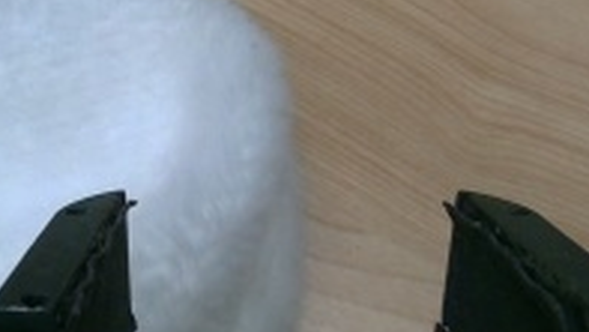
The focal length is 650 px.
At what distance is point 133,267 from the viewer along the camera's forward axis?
15.0cm

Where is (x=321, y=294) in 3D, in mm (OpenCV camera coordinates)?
(7, 33, 169)

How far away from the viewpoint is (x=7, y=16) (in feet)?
0.565

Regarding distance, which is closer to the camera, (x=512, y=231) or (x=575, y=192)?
(x=512, y=231)

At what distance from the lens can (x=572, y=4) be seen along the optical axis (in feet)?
0.725

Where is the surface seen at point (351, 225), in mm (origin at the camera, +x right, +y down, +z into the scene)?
(15, 16, 178)

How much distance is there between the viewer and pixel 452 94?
20.1cm

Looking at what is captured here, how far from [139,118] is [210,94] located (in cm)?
2.0

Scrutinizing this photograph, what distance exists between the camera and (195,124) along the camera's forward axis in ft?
0.552

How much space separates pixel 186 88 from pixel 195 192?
0.102 ft

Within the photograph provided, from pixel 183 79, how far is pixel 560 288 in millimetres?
121

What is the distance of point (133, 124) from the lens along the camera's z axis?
168mm

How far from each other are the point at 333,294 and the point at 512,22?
108 mm

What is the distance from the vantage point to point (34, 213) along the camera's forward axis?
6.08 inches

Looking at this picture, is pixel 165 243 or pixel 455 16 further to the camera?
pixel 455 16

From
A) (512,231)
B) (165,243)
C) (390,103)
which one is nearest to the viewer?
(512,231)

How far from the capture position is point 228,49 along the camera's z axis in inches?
7.09

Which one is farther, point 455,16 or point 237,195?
point 455,16

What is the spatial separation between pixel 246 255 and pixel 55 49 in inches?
3.02

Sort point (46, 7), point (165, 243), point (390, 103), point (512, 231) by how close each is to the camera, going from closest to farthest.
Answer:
1. point (512, 231)
2. point (165, 243)
3. point (46, 7)
4. point (390, 103)

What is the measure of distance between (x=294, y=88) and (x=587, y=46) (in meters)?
0.095

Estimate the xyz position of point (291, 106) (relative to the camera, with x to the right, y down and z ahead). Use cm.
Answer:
(-0.1, -1.7, 19.0)

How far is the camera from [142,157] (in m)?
0.163
